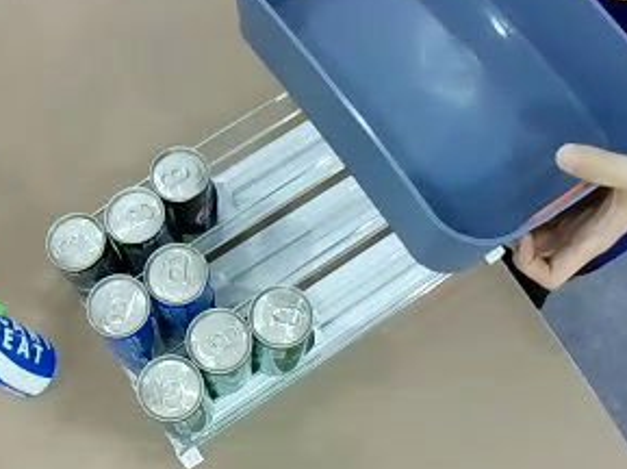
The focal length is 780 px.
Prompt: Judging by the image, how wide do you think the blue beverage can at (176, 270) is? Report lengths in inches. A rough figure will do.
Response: Looks like 2 in.

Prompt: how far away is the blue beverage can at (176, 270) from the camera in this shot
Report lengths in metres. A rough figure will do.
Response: Depth: 0.62 m.

